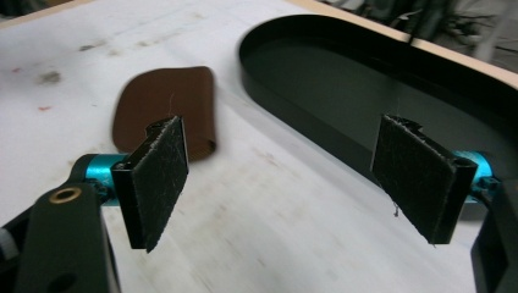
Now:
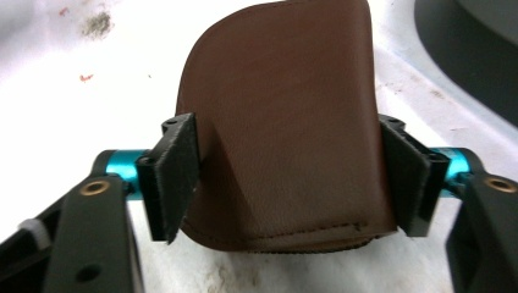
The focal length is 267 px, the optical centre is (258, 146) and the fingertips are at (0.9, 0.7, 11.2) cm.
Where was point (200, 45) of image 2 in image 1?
[126, 88]
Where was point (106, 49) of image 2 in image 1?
[60, 92]
